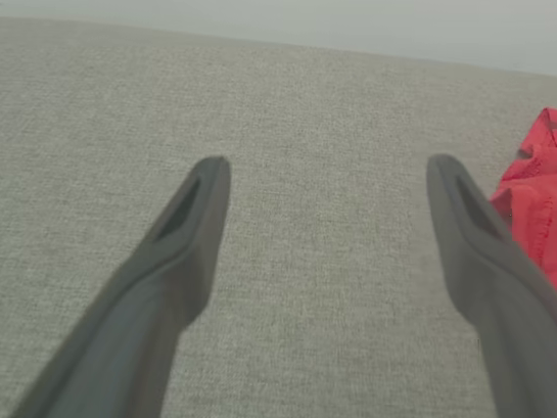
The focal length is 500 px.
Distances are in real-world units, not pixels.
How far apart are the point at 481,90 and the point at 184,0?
1.204 ft

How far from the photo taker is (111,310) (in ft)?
0.247

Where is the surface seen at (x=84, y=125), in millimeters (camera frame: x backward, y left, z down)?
(-311, 116, -51)

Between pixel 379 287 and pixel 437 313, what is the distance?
0.092ft

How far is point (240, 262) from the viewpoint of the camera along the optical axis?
24.1 cm

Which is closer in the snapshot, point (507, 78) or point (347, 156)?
point (347, 156)

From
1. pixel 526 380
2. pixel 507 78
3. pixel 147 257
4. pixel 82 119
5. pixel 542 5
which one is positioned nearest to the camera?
pixel 526 380

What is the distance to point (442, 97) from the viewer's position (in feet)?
1.207

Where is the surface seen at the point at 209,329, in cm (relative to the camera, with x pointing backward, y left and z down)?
(-21.7, 2.8, 4.8)

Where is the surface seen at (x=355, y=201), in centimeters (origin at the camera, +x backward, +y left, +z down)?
(-27.2, -4.1, -0.4)

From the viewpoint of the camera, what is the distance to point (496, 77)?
1.351ft

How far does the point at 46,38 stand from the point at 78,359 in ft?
1.343

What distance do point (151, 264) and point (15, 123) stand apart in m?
0.273

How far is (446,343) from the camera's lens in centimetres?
21.4

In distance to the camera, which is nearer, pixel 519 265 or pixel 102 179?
pixel 519 265

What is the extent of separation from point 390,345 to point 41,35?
1.227ft

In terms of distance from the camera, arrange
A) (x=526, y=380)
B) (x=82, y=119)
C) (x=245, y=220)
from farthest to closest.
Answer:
1. (x=82, y=119)
2. (x=245, y=220)
3. (x=526, y=380)

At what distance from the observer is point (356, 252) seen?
24.6 cm

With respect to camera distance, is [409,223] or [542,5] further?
[542,5]

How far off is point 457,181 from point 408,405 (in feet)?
0.442

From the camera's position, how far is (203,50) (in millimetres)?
417

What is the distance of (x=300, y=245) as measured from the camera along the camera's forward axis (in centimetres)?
24.9

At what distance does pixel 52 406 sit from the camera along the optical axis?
65mm
